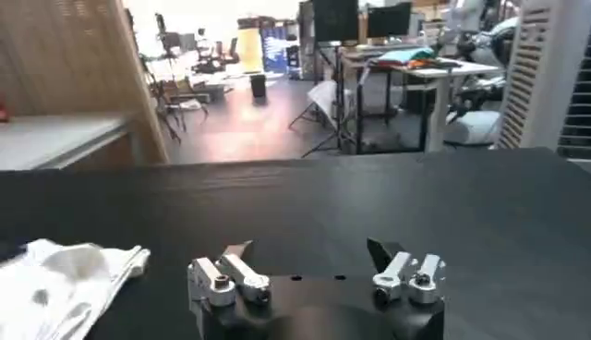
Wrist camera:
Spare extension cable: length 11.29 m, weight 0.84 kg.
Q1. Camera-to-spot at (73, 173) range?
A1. ~670 mm

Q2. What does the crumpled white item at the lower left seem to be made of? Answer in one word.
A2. Fabric

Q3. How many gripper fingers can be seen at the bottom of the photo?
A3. Two gripper fingers

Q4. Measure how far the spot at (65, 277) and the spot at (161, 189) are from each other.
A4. ~232 mm

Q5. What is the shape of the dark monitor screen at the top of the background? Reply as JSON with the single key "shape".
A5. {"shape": "rectangle"}

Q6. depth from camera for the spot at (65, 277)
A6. ~337 mm

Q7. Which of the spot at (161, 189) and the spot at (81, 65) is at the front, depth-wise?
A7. the spot at (161, 189)

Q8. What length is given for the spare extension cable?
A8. The spare extension cable is 11.29 m long.

